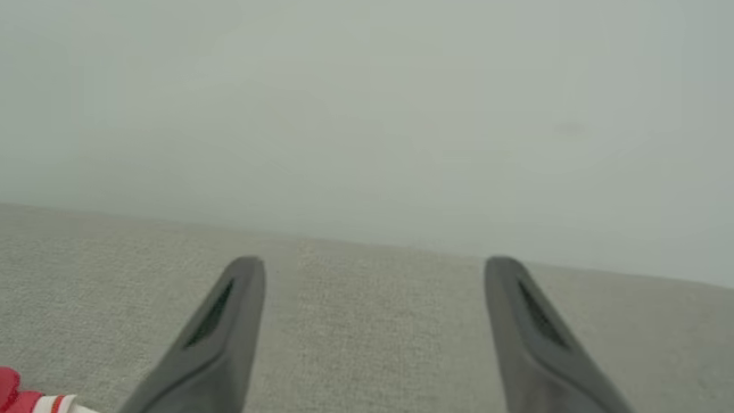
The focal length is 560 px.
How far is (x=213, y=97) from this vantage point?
595 mm

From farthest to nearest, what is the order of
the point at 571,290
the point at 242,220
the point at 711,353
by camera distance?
the point at 242,220 → the point at 571,290 → the point at 711,353

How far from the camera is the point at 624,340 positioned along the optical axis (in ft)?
1.144

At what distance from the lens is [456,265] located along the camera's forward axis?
0.428 m

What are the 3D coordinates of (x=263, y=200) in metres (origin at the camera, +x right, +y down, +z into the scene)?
(-0.118, -0.006, 0.635)

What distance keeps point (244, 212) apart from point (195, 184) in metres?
0.063

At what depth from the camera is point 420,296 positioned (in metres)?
0.372

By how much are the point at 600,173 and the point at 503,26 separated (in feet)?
0.601

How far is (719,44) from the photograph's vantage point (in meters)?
0.523

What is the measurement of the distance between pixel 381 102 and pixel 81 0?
322 millimetres

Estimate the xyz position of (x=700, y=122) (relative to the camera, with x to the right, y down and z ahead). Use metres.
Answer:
(0.330, -0.084, 0.551)

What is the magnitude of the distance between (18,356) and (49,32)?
429 millimetres

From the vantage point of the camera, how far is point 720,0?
0.509 metres

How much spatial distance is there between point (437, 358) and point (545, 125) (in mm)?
340

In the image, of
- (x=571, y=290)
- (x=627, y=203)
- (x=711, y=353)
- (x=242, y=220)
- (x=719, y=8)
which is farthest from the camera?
(x=242, y=220)

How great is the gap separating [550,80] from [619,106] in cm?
7.5

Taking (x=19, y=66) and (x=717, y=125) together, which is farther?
(x=19, y=66)

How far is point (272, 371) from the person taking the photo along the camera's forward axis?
286 mm

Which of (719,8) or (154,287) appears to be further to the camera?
(719,8)

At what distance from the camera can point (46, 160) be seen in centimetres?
64.6

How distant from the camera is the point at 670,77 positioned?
0.538 m

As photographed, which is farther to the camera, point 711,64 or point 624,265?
point 624,265

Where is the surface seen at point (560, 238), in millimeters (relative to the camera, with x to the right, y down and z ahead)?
(214, 35, 614)
